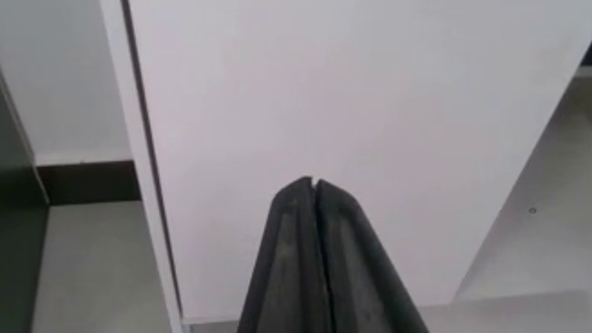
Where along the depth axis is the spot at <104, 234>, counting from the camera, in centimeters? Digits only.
69.7
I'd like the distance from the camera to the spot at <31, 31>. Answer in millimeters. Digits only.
560
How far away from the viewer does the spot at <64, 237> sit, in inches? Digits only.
27.2
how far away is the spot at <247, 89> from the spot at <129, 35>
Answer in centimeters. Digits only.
6.7
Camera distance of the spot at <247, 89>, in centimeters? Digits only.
32.0
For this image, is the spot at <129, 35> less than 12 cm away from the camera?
No
